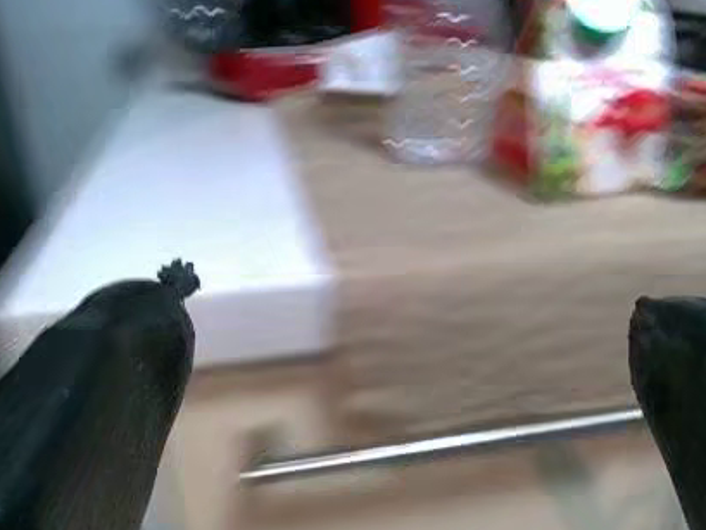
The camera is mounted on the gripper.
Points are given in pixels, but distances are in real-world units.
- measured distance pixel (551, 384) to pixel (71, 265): 22.4 centimeters
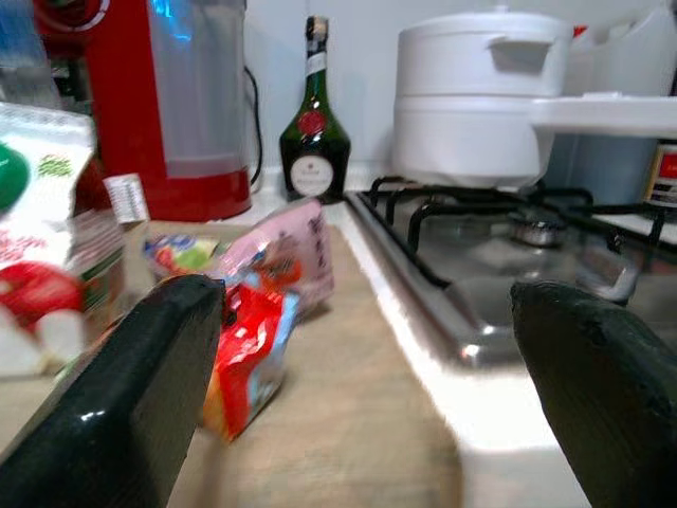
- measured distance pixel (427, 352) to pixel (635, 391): 16.0 centimeters
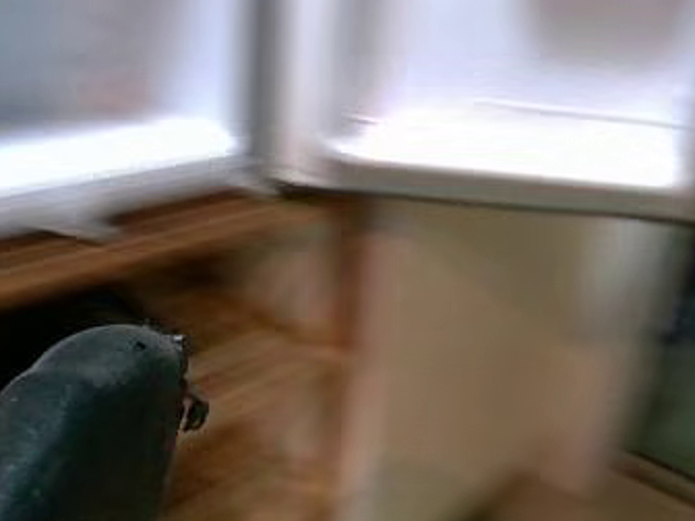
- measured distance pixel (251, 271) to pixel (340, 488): 26.4 centimeters
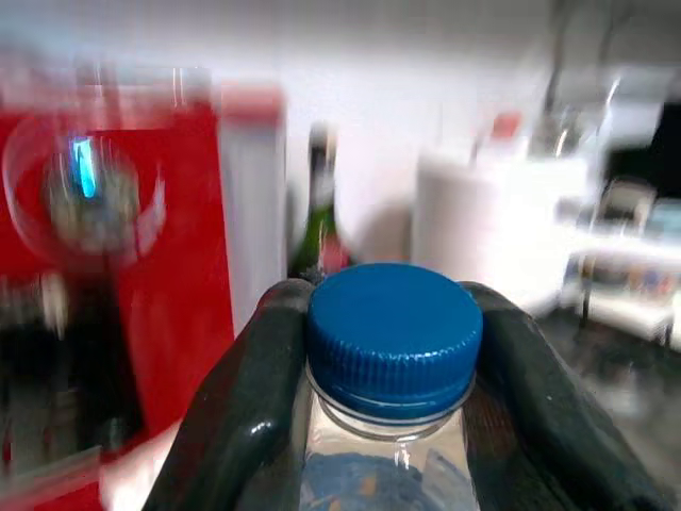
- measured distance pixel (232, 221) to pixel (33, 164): 11.0 centimeters
